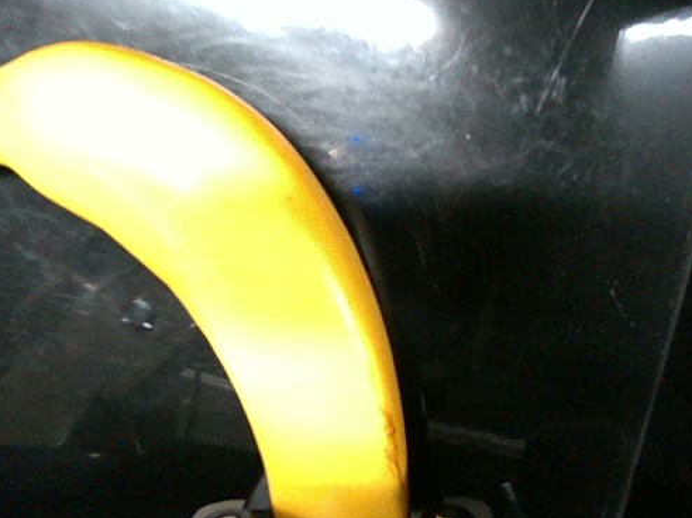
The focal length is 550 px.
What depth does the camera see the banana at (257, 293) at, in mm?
106

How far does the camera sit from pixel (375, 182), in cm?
14.0

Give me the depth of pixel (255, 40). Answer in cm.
13.2

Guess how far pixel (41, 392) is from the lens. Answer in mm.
160

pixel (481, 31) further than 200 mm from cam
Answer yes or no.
no

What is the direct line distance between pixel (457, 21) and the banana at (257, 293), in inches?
3.2

